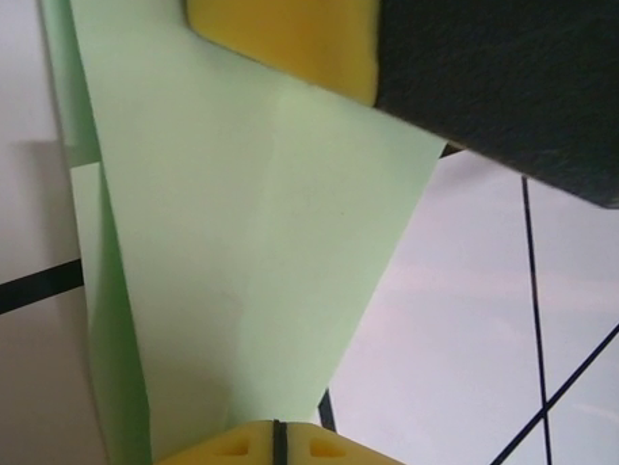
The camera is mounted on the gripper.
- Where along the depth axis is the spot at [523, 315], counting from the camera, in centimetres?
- Roughly 17.8 centimetres
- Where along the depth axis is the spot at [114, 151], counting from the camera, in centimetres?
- Roughly 8.1 centimetres
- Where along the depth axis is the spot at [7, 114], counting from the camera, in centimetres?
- Roughly 7.0 centimetres
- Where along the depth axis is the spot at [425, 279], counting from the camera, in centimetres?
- Roughly 13.9 centimetres
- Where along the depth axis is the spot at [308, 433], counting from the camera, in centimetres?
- Roughly 8.4 centimetres
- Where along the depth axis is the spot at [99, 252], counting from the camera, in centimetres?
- Roughly 8.0 centimetres
